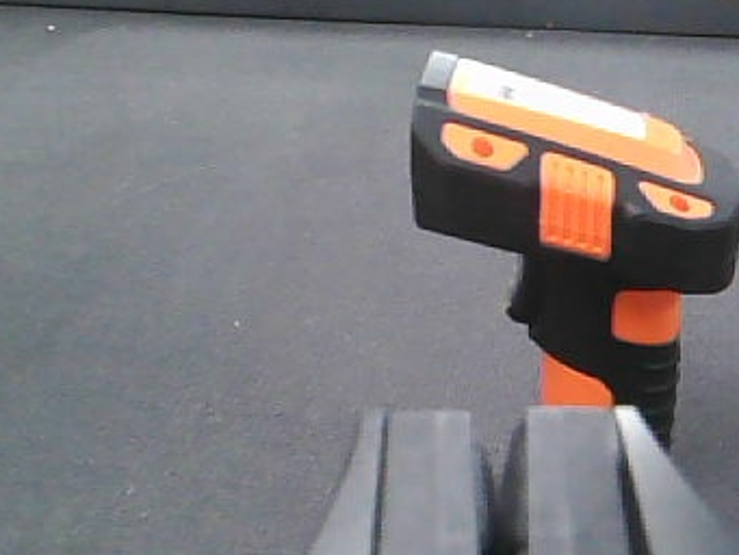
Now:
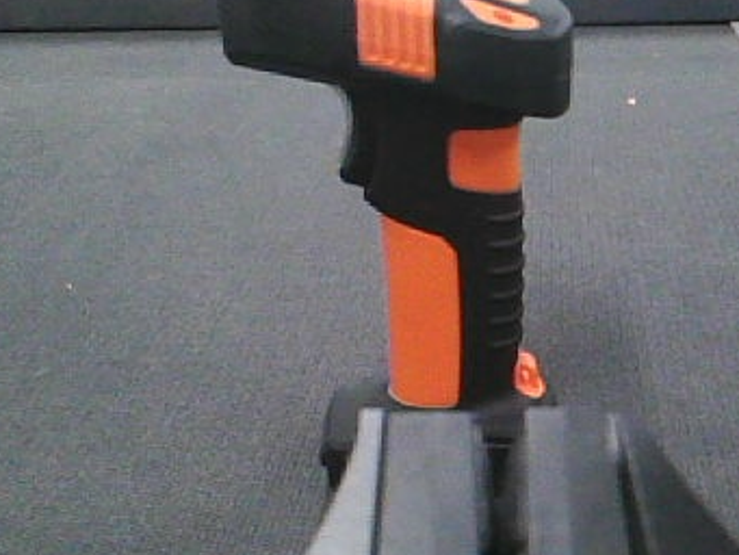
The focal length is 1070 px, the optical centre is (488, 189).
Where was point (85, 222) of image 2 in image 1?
[248, 248]
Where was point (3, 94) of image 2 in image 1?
[168, 89]
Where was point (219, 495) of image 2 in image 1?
out of view
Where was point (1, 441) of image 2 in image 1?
[182, 494]
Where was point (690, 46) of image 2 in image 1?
out of view
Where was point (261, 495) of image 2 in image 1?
out of view
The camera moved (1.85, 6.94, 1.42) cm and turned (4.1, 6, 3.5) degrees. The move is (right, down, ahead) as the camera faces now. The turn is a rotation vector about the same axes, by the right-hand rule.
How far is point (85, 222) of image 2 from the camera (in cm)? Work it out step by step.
Same point in image 1: (248, 248)
Lens distortion: small
Corrected for the turn = (248, 248) rotated by (-4.1, -6, -3.5) degrees = (132, 347)
Parallax in y = 347 − 222 = 125 px
Pixels from centre = 347 − 189 = 158 px
Depth = (focal length × move down − pixels from centre × move ahead) / parallax = (1070 × 6.94 − 158 × 1.42) / 125 = (7425.8 − 224.36) / 125 = 7201.44 / 125 = 57.6 cm
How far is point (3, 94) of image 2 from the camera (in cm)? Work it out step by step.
Same point in image 1: (168, 89)
Lens distortion: small
Corrected for the turn = (168, 89) rotated by (-4.1, -6, -3.5) degrees = (40, 187)
Parallax in y = 187 − 94 = 93 px
Pixels from centre = 187 − 189 = -2 px
Depth = (focal length × move down − pixels from centre × move ahead) / parallax = (1070 × 6.94 − (-2) × 1.42) / 93 = (7425.8 − (-2.84)) / 93 = 7428.64 / 93 = 79.9 cm
